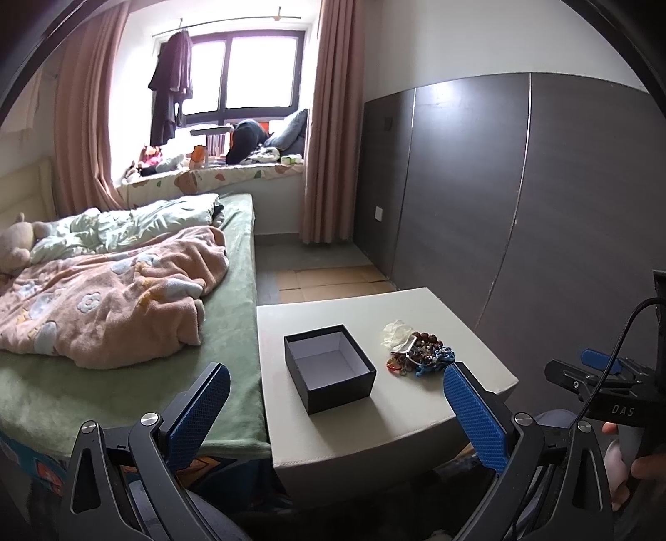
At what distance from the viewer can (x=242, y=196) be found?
155.6cm

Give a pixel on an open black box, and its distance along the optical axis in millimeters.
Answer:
(330, 368), 410 millimeters

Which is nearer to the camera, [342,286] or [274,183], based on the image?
[342,286]

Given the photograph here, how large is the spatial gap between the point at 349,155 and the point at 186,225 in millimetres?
1311

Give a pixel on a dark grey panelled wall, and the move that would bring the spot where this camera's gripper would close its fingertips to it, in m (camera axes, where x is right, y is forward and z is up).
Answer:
[541, 208], offset (0.627, 0.429, 0.279)

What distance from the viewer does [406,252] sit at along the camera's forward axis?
137.5 cm

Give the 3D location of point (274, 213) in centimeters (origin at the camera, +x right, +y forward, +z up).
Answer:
(-46.2, 188.6, 58.7)

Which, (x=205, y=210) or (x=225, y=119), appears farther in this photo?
(x=225, y=119)

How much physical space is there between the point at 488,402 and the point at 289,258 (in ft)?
5.93

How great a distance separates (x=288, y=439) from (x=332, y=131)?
1.79 m

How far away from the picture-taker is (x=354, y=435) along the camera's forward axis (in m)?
0.31

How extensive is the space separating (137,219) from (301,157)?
4.369 feet

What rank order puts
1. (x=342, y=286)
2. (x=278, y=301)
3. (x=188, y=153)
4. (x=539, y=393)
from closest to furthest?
(x=539, y=393) → (x=278, y=301) → (x=342, y=286) → (x=188, y=153)

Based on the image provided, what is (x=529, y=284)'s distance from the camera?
25.44 inches

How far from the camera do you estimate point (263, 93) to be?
208.0cm

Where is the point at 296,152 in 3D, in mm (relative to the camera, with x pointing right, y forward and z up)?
(-307, 1822, 1090)

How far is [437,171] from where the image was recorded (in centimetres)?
102.1

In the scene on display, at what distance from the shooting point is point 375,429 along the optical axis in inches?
12.37

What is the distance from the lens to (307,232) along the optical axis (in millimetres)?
1885

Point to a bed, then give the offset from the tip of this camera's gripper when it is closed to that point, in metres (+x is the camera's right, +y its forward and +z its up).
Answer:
[232,319], offset (-0.213, 0.375, -0.028)

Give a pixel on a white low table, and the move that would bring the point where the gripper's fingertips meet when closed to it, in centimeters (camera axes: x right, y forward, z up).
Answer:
[400,416], offset (9.6, 20.3, -15.1)
